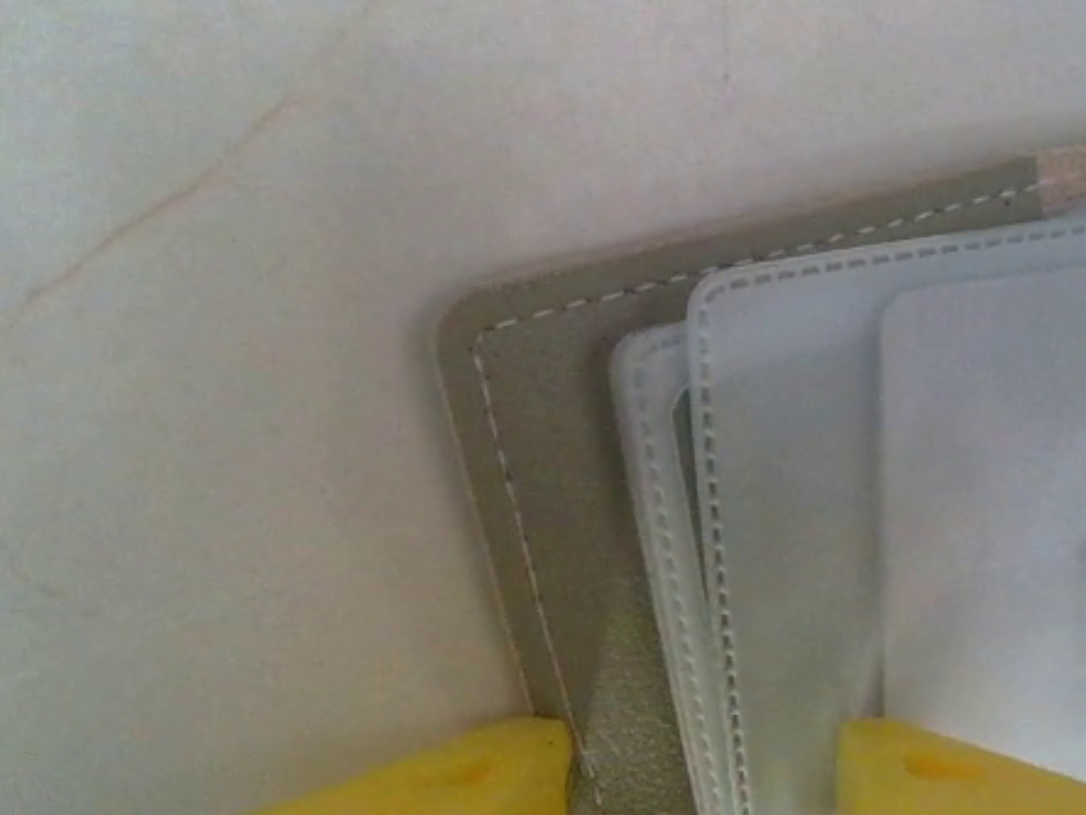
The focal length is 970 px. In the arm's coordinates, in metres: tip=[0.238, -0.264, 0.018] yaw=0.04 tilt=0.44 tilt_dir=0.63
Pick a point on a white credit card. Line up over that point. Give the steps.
White credit card: pixel (1072, 559)
Going straight down, the gripper lands at: (697, 765)
Error right in the picture ≈ 0.042 m
Error up in the picture ≈ 0.015 m
Picture right, in the arm's axes = (cos(yaw), sin(yaw)) = (cos(0.04), sin(0.04)) = (0.999, 0.040)
Picture up, in the arm's axes = (-sin(yaw), cos(yaw)) = (-0.040, 0.999)
Move = error right · picture right + error up · picture up = 0.042 · (0.999, 0.040) + 0.015 · (-0.040, 0.999) = (0.041, 0.017) m
New position = tip + move = (0.238, -0.264) + (0.041, 0.017) = (0.279, -0.247) m
Distance to move = √(0.041² + 0.017²) = 0.044 m
Lined up before moving (within 0.02 m)? 0.044 ≥ 0.02, so no
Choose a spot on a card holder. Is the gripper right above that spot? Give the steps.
Card holder: pixel (539, 485)
Going straight down, the gripper lands at: (697, 765)
Error right in the picture ≈ -0.014 m
Error up in the picture ≈ 0.029 m
Picture right, in the arm's axes = (cos(yaw), sin(yaw)) = (cos(0.04), sin(0.04)) = (0.999, 0.040)
Picture up, in the arm's axes = (-sin(yaw), cos(yaw)) = (-0.040, 0.999)
Move = error right · picture right + error up · picture up = -0.014 · (0.999, 0.040) + 0.029 · (-0.040, 0.999) = (-0.015, 0.028) m
New position = tip + move = (0.238, -0.264) + (-0.015, 0.028) = (0.223, -0.236) m
Distance to move = √((-0.015)² + 0.028²) = 0.032 m
Lined up (within 0.02 m)? 0.032 ≥ 0.02, so no
